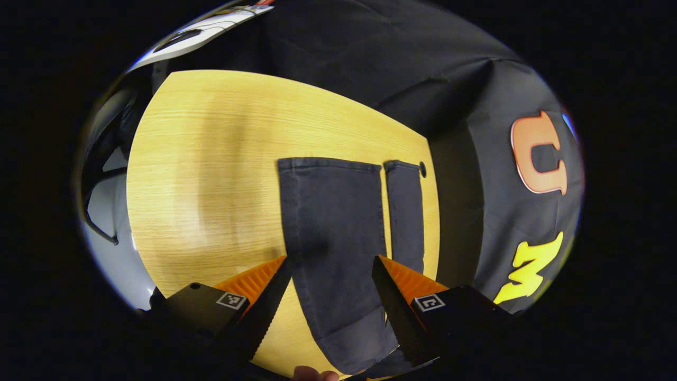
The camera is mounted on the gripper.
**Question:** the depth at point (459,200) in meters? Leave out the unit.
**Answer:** 0.476

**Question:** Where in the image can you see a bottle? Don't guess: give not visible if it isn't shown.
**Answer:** not visible

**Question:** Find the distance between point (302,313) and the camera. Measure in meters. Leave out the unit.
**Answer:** 0.175

